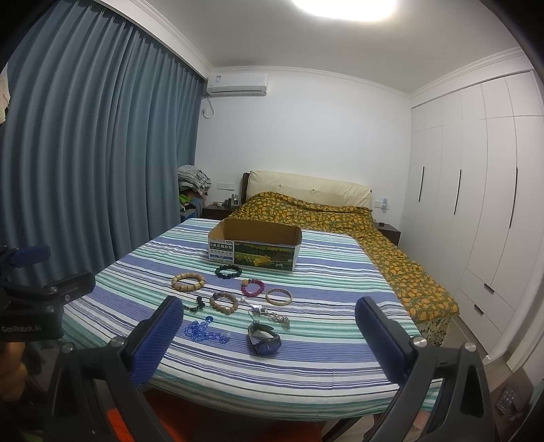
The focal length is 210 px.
Based on real dimensions, which is larger, the dark watch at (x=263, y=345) or the cardboard box at (x=248, y=243)?
A) the cardboard box
B) the dark watch
A
Image-space vertical direction needed to move the cardboard box at (x=248, y=243) onto the dark watch: up or down?
A) down
B) up
A
Camera-relative depth: does the cardboard box at (x=248, y=243) move closer or farther to get to the striped cloth at (x=323, y=373)?
A) farther
B) closer
B
Which way does the dark watch need to move relative to the camera to reach the cardboard box at (x=248, y=243), farther or closer?
A) farther
B) closer
A
